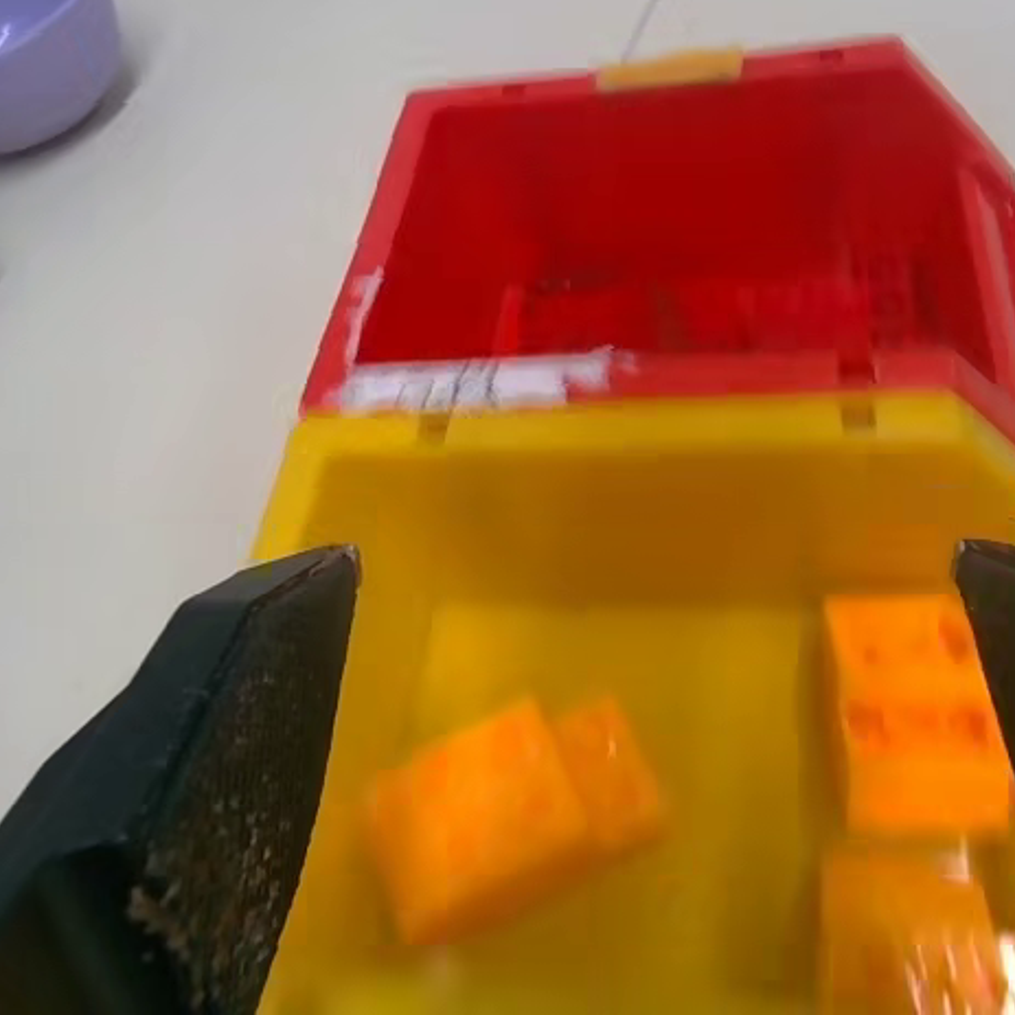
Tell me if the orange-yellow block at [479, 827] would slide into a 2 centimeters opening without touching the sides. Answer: No
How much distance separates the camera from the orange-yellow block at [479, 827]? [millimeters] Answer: About 174 millimeters.
